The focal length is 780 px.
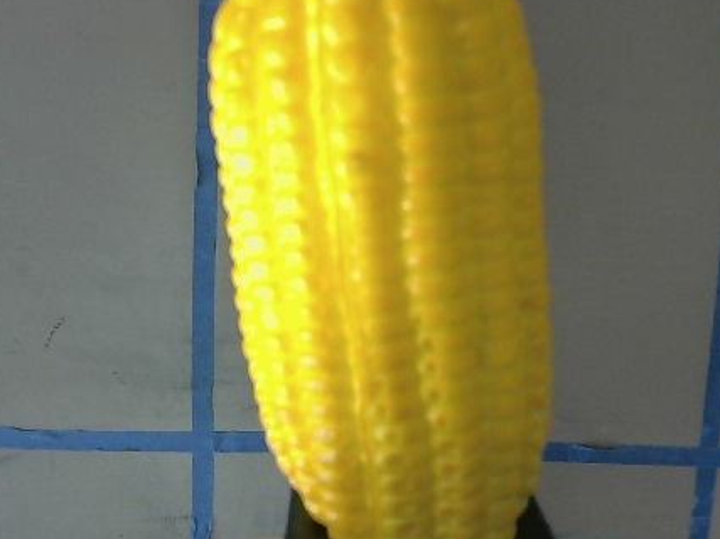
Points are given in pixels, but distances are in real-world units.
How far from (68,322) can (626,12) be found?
290 millimetres

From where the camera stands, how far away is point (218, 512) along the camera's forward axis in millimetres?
382

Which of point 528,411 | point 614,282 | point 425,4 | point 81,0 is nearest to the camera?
point 425,4

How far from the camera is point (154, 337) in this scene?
0.365 m

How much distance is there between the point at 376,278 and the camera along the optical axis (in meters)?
0.105

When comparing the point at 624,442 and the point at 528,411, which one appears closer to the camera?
the point at 528,411

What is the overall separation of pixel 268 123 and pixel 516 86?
3.4cm

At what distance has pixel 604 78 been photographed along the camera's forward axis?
1.138 ft

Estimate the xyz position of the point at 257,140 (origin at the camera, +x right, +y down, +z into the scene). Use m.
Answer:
(-0.014, -0.017, 0.105)

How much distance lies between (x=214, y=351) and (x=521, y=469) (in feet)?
0.854

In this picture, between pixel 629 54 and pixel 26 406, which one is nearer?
pixel 629 54

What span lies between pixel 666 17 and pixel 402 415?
0.971 feet

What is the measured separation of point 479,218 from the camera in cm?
10.6

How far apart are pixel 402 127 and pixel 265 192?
21mm

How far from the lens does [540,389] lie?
121 mm

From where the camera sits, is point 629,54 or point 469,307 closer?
point 469,307

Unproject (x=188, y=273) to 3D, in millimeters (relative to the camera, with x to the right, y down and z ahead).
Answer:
(-79, 2, 360)

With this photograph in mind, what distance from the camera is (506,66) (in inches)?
4.09

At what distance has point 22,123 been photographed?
0.346 meters

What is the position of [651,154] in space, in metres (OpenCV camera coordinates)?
(0.132, -0.053, 0.354)

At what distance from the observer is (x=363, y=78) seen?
97 millimetres

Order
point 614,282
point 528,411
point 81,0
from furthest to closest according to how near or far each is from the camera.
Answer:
point 614,282 > point 81,0 > point 528,411

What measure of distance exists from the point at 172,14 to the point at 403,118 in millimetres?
272
